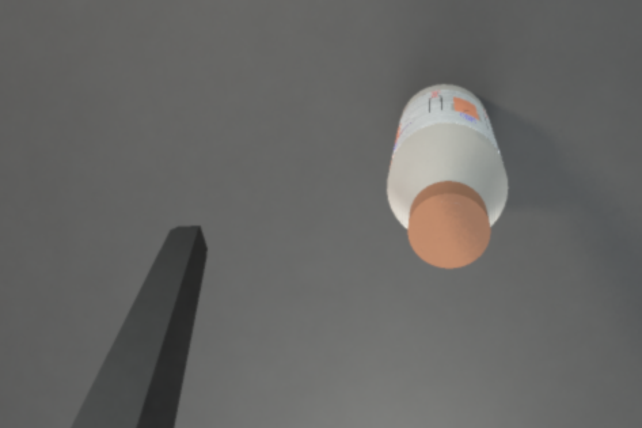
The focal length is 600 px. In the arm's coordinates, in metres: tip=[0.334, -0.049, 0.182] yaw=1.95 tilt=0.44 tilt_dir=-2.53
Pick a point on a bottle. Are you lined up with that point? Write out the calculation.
Bottle: at (447, 175)
Where the gripper would land: (432, 46)
Error right in the picture ≈ 0.007 m
Error up in the picture ≈ -0.033 m
Picture right, in the arm's axes = (cos(yaw), sin(yaw)) = (cos(1.95), sin(1.95)) = (-0.370, 0.929)
Picture up, in the arm's axes = (-sin(yaw), cos(yaw)) = (-0.929, -0.370)
Move = error right × picture right + error up × picture up = 0.007 × (-0.370, 0.929) + (-0.033) × (-0.929, -0.370) = (0.028, 0.019) m
New position = tip + move = (0.334, -0.049) + (0.028, 0.019) = (0.362, -0.030) m
Length of the move = √(0.028² + 0.019²) = 0.034 m
Lined up (within 0.02 m)? 0.034 ≥ 0.02, so no
